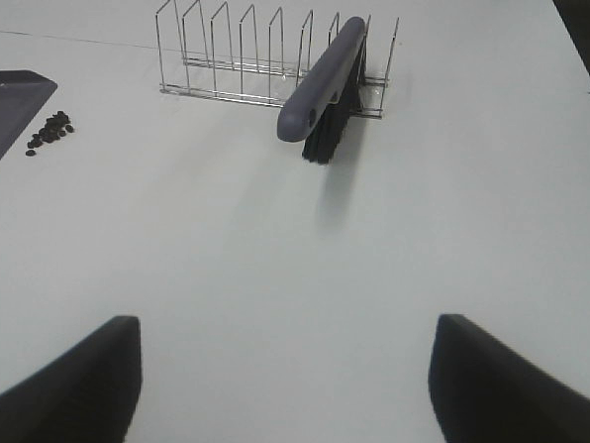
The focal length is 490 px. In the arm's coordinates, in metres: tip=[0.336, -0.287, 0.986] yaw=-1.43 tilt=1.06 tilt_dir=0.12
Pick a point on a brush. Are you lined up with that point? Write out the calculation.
Brush: pixel (326, 84)
Where the gripper would land if lowered vertically: below the picture
Gap right in the picture ≈ 0.049 m
Gap up in the picture ≈ 0.333 m
Picture right, in the arm's axes = (cos(yaw), sin(yaw)) = (cos(-1.43), sin(-1.43)) = (0.140, -0.990)
Picture up, in the arm's axes = (-sin(yaw), cos(yaw)) = (0.990, 0.140)
Move = gap right · picture right + gap up · picture up = 0.049 · (0.140, -0.990) + 0.333 · (0.990, 0.140) = (0.337, -0.002) m
Goal = tip + move = (0.336, -0.287) + (0.337, -0.002) = (0.673, -0.289) m
Length of the move = √(0.337² + (-0.002)²) = 0.337 m
Lined up (within 0.02 m)? 0.337 ≥ 0.02, so no
